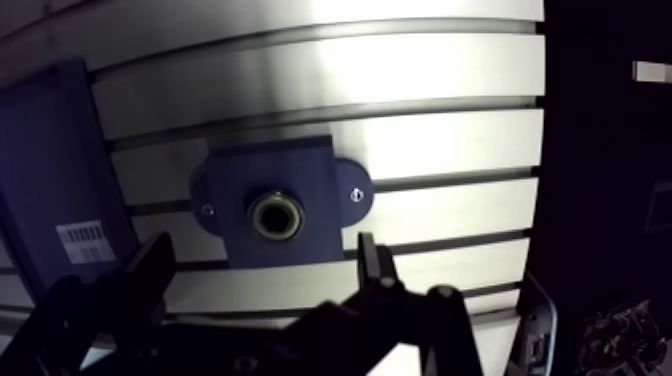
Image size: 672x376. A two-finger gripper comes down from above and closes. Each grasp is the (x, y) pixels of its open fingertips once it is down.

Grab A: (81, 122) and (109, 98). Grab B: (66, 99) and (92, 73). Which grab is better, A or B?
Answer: B

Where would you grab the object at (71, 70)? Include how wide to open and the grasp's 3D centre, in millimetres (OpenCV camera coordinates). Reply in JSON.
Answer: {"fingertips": [[67, 101], [98, 95]], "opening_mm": 28, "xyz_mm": [-161, -65, 203]}

